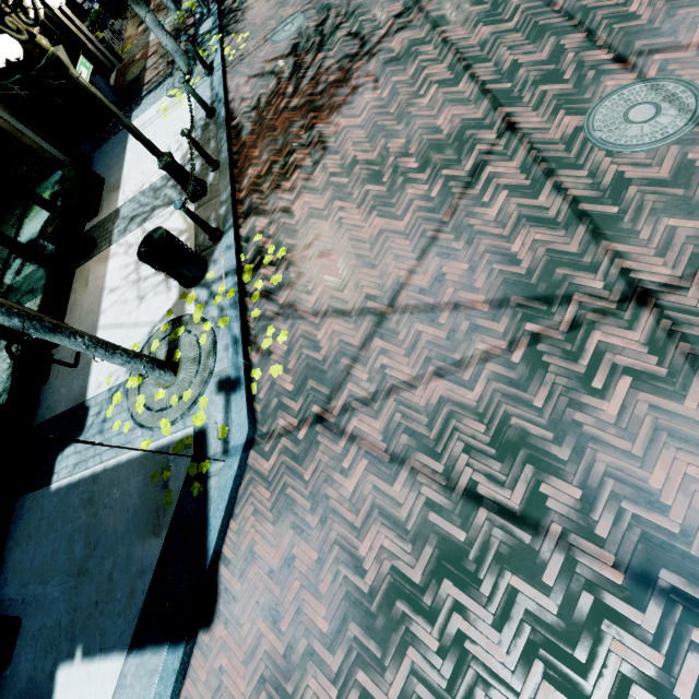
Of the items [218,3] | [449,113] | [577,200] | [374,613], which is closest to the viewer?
[374,613]

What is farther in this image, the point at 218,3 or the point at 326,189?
the point at 218,3

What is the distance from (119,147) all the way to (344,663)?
12.6 meters

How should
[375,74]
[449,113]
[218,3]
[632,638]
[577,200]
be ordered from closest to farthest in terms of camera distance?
[632,638], [577,200], [449,113], [375,74], [218,3]

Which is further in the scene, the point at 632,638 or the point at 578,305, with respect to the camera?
the point at 578,305

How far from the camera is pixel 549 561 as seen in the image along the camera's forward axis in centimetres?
277

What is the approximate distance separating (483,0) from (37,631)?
1128 centimetres

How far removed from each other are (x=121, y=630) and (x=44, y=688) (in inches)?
53.6

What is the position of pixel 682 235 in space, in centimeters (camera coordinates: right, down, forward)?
(304, -104, 320)

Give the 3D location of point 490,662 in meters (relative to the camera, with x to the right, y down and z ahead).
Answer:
(1.09, 2.42, 2.70)

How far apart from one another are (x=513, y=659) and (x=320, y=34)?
10.5m

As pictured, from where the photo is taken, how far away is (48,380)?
6.87m

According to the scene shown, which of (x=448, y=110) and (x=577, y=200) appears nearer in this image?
(x=577, y=200)

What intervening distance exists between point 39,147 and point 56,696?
10712 mm

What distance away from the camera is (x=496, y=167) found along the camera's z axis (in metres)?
4.34

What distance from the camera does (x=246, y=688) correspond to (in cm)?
339

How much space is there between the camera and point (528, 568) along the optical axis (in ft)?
9.22

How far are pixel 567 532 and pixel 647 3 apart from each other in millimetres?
6160

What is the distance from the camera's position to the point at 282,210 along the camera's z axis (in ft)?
19.3

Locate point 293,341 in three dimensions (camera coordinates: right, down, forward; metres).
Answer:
(-0.76, -0.11, 4.73)

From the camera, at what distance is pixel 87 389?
6168mm

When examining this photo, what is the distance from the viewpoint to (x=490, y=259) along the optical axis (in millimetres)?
3924

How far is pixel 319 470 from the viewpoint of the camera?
389cm
